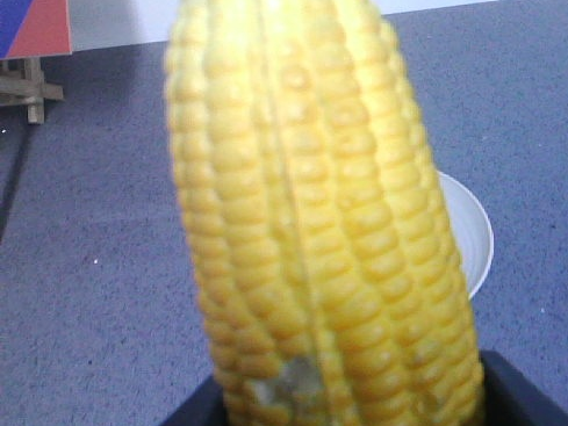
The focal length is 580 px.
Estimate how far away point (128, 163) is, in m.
0.653
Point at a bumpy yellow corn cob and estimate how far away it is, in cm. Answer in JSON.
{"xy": [333, 302], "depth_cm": 8.8}
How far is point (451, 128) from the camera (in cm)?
64.9
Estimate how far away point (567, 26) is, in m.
0.751
